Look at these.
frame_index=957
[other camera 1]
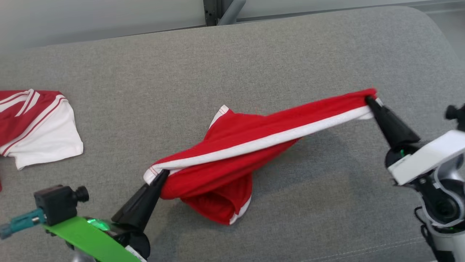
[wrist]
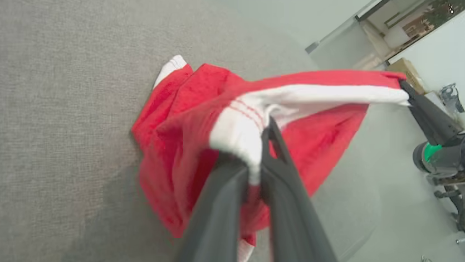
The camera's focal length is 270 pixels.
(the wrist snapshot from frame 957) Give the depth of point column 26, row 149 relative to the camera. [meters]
About 0.182 m.

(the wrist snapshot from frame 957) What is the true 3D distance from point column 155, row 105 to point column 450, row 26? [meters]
About 3.684 m.

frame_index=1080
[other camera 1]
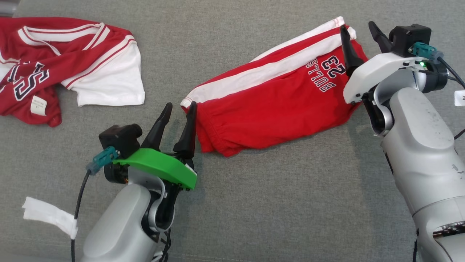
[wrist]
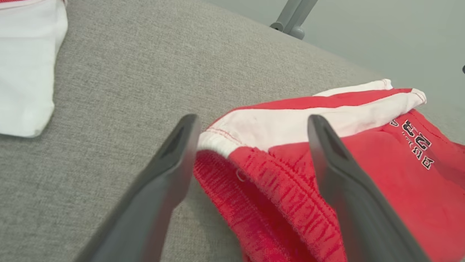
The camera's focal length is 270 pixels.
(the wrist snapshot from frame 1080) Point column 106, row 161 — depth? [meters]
0.147 m, roughly.

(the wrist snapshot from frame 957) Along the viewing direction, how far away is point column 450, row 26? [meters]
Estimated at 2.752 m.

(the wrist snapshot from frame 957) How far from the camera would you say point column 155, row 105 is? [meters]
That's 0.256 m.

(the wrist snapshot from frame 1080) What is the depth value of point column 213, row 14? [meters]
It's about 0.275 m away.

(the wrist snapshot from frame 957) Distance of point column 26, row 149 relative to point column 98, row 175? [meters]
Around 0.048 m, point to point.

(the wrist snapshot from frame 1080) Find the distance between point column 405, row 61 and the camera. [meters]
Point column 405, row 61 sits about 0.672 m away.

